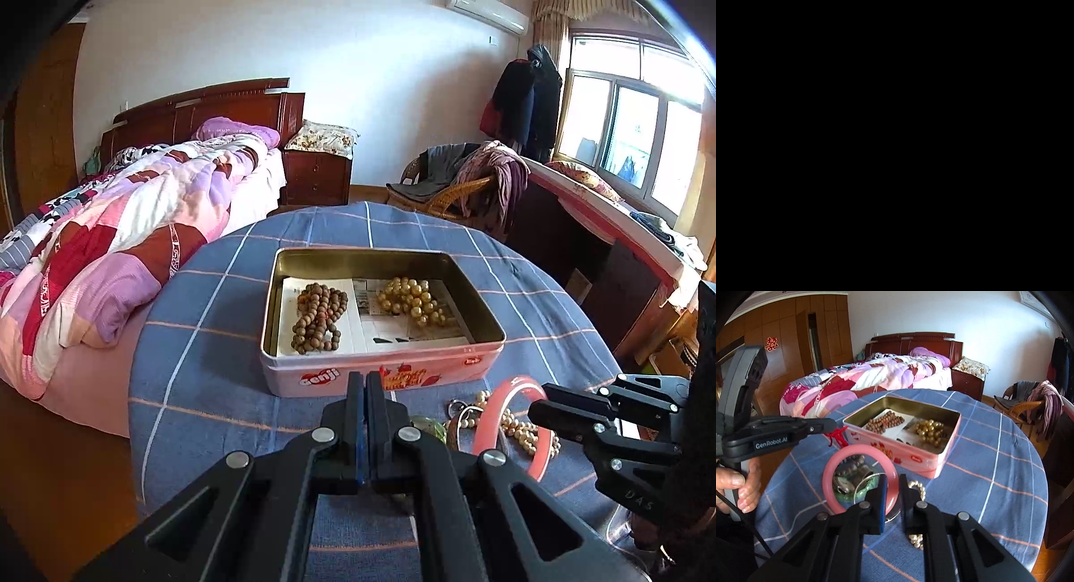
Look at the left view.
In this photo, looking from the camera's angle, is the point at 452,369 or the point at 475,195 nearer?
the point at 452,369

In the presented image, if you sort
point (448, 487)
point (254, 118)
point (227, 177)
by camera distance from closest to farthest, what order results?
point (448, 487) < point (227, 177) < point (254, 118)

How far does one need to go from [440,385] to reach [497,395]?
0.340ft

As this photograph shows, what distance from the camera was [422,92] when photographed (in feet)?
5.79

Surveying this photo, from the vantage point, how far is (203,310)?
247mm

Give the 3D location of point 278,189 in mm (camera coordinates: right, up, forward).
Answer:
(-546, 782, 1625)

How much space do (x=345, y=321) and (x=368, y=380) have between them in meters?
0.16

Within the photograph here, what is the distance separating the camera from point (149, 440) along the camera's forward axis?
0.14 metres

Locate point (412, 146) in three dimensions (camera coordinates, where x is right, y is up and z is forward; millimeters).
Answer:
(461, 1451, 2123)

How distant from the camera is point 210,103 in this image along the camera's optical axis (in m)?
1.48

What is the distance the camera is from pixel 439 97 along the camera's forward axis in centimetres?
179.9

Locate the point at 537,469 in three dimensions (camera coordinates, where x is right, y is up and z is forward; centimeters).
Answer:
(11.2, -10.1, 12.6)

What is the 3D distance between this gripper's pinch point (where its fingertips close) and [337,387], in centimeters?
7.5

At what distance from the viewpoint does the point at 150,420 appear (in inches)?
5.80

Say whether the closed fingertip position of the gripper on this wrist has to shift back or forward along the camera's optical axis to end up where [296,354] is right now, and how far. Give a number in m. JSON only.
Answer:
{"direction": "forward", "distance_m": 0.097}

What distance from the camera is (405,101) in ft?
6.00

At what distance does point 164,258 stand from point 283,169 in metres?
1.65

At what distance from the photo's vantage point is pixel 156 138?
1.50 metres

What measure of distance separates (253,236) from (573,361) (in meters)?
0.45

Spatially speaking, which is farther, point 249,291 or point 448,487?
point 249,291

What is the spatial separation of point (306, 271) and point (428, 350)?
17.1cm

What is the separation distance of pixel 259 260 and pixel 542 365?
0.35 m

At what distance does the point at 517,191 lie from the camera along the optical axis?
1.00 meters

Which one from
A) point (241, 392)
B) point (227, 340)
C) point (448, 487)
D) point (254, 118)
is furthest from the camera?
point (254, 118)

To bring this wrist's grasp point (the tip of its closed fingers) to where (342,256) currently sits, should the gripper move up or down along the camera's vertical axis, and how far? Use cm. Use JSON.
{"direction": "up", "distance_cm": 9.1}

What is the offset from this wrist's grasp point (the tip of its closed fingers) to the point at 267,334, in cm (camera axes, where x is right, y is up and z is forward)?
(-6.9, 1.5, 6.4)
